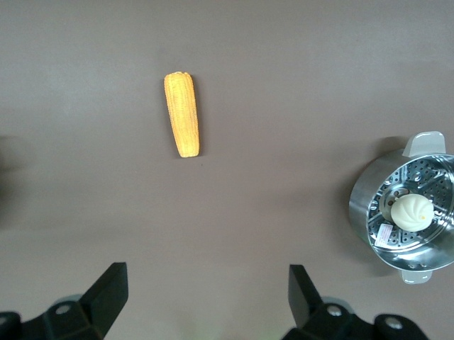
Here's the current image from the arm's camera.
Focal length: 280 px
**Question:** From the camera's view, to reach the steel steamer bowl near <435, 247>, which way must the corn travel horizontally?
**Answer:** right

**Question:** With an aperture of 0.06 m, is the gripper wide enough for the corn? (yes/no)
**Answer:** yes

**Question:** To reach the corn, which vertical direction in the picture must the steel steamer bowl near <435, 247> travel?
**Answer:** up

